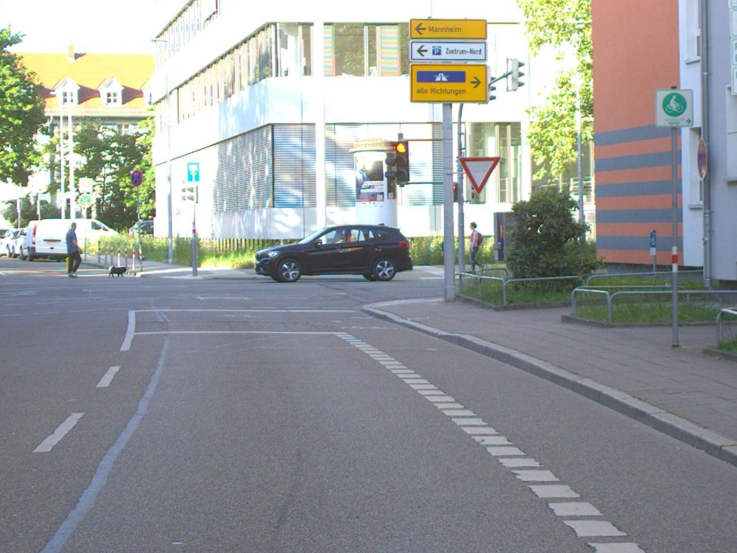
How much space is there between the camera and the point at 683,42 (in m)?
39.1

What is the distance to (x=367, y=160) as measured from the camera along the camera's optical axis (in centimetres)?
7345

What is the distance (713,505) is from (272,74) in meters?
67.7

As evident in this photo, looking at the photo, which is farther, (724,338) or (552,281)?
(552,281)

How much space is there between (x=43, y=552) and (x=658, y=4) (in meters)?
32.9

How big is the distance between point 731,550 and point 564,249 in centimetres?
2590

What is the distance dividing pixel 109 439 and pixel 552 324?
1427 cm

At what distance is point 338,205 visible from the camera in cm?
6921

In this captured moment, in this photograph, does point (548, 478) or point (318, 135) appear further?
point (318, 135)

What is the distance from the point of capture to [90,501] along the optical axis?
10874 millimetres

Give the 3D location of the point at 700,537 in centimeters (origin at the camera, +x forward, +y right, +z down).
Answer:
(956, 161, 125)

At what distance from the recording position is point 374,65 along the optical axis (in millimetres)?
78005

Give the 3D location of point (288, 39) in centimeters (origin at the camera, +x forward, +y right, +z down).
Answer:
(7386, -300, -886)

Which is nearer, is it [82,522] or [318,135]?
[82,522]

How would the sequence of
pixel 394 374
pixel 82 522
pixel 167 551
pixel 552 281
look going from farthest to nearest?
pixel 552 281, pixel 394 374, pixel 82 522, pixel 167 551

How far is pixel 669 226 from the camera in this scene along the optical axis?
40.1 m

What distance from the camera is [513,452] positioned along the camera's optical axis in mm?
13278

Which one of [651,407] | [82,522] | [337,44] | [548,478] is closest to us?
[82,522]

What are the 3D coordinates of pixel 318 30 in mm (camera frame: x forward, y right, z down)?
(73161, -1891, -9097)

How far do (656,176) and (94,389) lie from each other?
23597 mm

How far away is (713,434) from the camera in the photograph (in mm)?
13922

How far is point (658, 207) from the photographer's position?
134 feet

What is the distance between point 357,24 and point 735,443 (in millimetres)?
61326
